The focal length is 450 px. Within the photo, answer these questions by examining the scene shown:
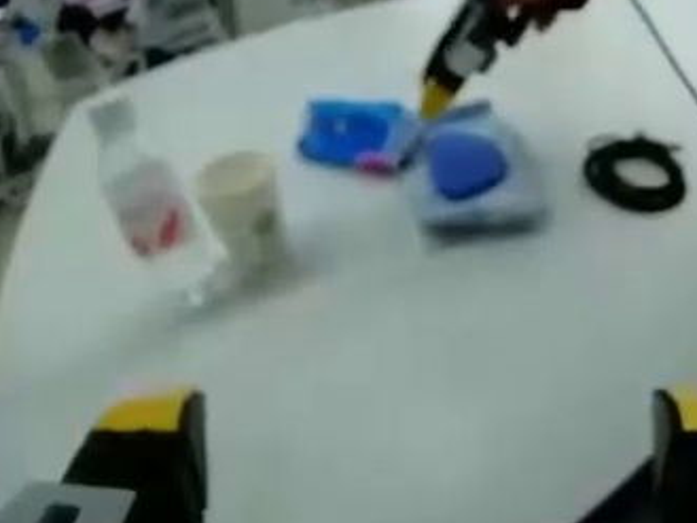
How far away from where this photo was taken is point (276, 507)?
0.226 metres

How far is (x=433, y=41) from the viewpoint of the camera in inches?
30.43

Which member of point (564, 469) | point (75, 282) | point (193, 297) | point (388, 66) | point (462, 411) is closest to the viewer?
point (564, 469)

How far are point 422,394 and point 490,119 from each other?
33.5 centimetres

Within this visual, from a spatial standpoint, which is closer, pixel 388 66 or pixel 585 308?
pixel 585 308

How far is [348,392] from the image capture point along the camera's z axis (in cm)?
27.5

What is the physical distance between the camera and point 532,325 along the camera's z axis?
0.920ft

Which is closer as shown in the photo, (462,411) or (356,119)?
(462,411)

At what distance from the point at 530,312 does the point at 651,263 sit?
112 millimetres

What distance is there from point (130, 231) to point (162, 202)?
0.034 meters

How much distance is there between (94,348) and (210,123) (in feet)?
1.351

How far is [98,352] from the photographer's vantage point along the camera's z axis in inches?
13.17

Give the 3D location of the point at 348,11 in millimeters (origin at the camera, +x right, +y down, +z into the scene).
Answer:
(-20, -672, 1093)

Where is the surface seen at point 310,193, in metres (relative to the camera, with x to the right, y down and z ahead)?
(-0.039, -0.067, 0.445)

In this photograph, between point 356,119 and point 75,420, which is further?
point 356,119

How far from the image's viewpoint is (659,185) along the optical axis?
1.152ft

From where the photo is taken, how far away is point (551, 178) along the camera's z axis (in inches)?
15.40

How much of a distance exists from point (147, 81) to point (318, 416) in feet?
3.139

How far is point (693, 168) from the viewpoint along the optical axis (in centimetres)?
35.8

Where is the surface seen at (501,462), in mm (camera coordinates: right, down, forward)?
(78, 112, 219)

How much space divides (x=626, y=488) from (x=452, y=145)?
0.355 meters

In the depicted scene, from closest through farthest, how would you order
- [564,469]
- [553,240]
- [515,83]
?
[564,469] < [553,240] < [515,83]

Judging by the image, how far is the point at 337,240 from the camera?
0.384 m
